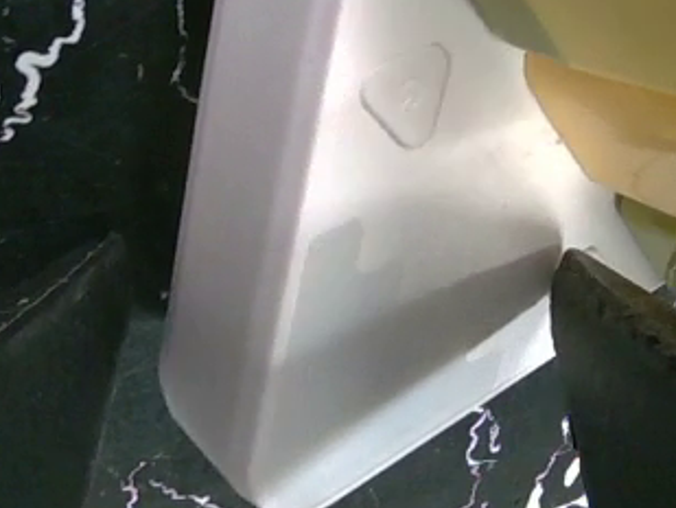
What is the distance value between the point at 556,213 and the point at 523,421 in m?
0.128

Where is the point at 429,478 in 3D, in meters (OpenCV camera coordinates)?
(0.026, 0.063, 0.253)

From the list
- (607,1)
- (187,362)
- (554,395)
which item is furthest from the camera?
(554,395)

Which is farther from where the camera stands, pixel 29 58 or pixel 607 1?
pixel 29 58

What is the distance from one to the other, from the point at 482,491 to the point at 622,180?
0.162 meters

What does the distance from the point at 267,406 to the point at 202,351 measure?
13mm

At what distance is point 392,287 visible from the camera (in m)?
0.130

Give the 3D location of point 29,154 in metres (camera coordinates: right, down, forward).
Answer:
(-0.050, -0.016, 0.137)

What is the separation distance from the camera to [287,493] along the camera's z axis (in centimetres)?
13.6

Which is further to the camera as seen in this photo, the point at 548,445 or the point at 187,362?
the point at 548,445

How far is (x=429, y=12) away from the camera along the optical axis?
4.27 inches

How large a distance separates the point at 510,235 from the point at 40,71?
79mm

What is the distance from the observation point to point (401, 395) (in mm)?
143

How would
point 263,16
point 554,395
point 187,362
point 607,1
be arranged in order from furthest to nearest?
point 554,395 → point 187,362 → point 263,16 → point 607,1

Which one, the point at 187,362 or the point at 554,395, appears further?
the point at 554,395

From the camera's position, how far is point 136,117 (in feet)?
0.466

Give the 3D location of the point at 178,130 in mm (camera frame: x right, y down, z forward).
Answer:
(-28, -21, 147)

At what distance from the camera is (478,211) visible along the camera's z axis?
5.24 inches

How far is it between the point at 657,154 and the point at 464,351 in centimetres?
4.8

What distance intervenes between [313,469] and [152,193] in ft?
0.180

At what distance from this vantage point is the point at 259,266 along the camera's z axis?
4.62 inches

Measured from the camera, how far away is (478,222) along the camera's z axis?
13.4cm

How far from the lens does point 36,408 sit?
0.110m
